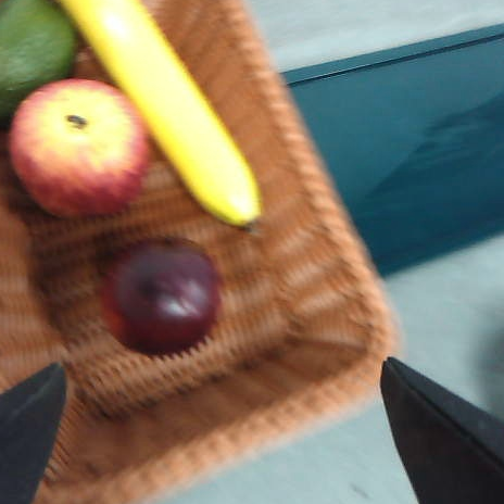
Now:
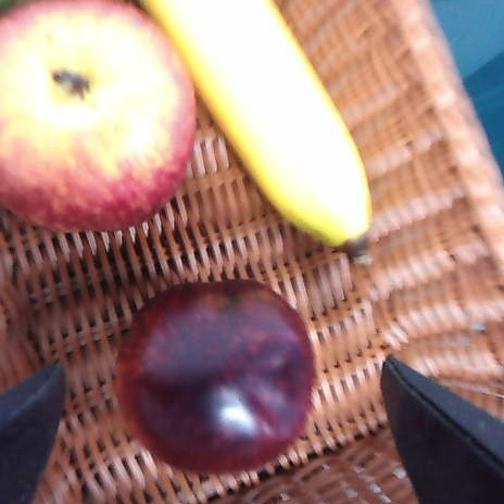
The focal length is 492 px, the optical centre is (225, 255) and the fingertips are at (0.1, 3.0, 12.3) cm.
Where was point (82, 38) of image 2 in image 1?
[82, 100]
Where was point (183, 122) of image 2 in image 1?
[140, 145]
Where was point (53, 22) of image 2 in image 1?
[67, 91]
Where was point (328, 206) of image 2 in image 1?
[229, 199]
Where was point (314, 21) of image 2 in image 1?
[222, 95]
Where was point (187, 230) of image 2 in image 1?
[145, 224]
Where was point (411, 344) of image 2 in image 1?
[293, 297]
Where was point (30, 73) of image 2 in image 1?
[54, 117]
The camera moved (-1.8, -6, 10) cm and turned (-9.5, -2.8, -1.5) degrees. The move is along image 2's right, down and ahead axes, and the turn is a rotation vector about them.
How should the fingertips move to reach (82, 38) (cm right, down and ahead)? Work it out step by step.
Same point in image 1: (82, 100)
Lens distortion: small
With the camera's turn undone = (82, 100) rotated by (9.5, 2.8, 1.5) degrees = (104, 4)
Disparity in y = 4 - 38 = -34 px
Pixels from centre = 4 - 255 = -251 px
Depth = (focal length * move down - pixels from centre * move ahead) / disparity = (492 * (-6) - (-251) * 10) / (-34) = (-2952 - (-2510)) / (-34) = -442 / (-34) = 13.0 cm
Right of the camera = (x - centre x) * depth / focal length = (82 - 225) * 13.0 / 492 = -3.8 cm
Down from the camera = (y - centre y) * depth / focal length = (38 - 255) * 13.0 / 492 = -5.7 cm
From the fingertips = (right, down, depth) - fingertips = (-3.8, -5.7, 13.0) - (0.1, 3.0, 12.3) = (-3.9, -8.7, 0.7) cm
If I closed now, would that point be between the fingertips? no
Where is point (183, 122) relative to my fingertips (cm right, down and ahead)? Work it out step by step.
Same point in image 1: (140, 145)
Lens distortion: small
With the camera's turn undone = (140, 145) rotated by (9.5, 2.8, 1.5) degrees = (165, 54)
Disparity in y = 54 - 122 = -68 px
Pixels from centre = 54 - 255 = -201 px
Depth = (focal length * move down - pixels from centre * move ahead) / disparity = (492 * (-6) - (-201) * 10) / (-68) = (-2952 - (-2010)) / (-68) = -942 / (-68) = 13.9 cm
Right of the camera = (x - centre x) * depth / focal length = (183 - 225) * 13.9 / 492 = -1.2 cm
Down from the camera = (y - centre y) * depth / focal length = (122 - 255) * 13.9 / 492 = -3.8 cm
From the fingertips = (right, down, depth) - fingertips = (-1.2, -3.8, 13.9) - (0.1, 3.0, 12.3) = (-1.3, -6.8, 1.6) cm
If I closed now, would that point be between the fingertips? no
